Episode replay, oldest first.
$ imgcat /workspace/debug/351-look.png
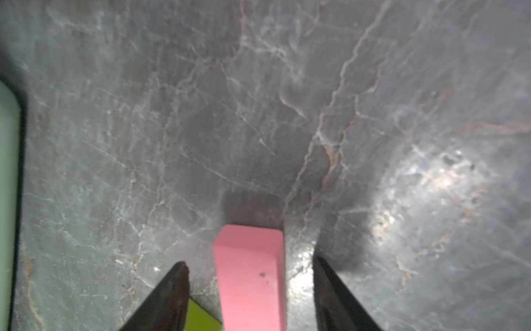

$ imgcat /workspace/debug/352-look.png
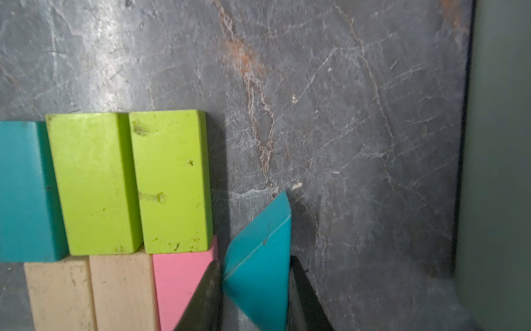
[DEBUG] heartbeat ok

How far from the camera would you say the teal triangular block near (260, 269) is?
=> 8.1 cm
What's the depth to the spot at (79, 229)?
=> 9.1 cm
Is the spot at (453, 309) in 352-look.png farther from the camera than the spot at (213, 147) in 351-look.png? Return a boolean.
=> true
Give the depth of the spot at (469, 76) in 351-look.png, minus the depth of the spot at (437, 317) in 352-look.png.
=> -6.9 cm
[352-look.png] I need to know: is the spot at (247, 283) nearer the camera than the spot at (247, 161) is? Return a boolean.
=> true
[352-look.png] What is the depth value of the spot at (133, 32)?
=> 9.1 cm
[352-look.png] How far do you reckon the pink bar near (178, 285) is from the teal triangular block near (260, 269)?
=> 4.7 cm
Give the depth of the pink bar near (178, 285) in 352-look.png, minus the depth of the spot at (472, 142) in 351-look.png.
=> 2.8 cm
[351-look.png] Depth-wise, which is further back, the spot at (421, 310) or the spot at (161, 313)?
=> the spot at (421, 310)
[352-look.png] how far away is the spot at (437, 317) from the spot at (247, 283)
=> 12.9 cm
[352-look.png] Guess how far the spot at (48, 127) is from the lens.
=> 8.2 cm
